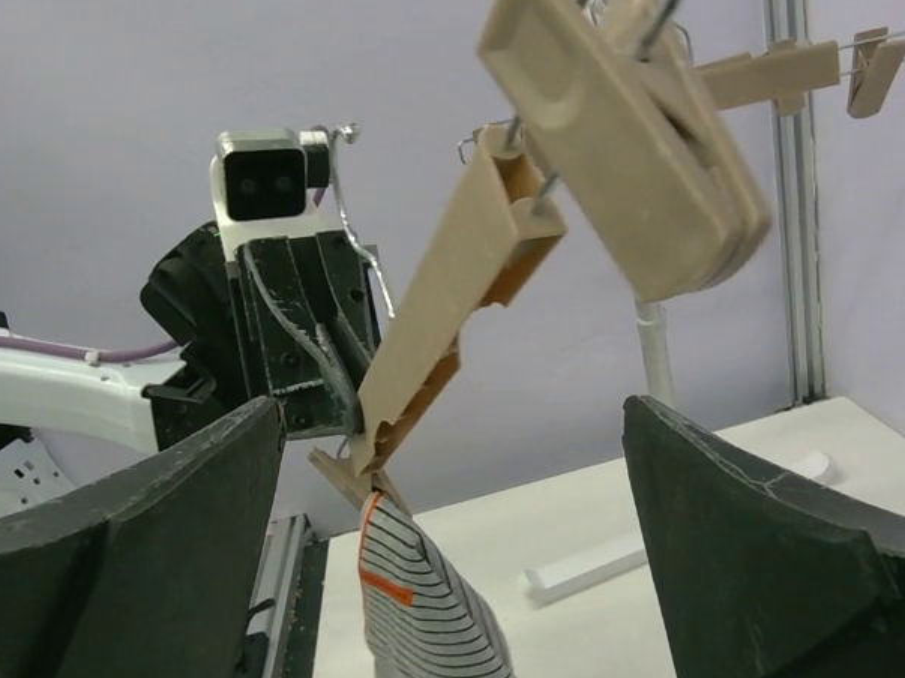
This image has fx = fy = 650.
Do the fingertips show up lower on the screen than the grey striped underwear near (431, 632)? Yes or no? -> No
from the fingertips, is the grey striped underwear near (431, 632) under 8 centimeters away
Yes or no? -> No
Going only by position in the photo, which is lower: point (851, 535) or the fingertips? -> Point (851, 535)
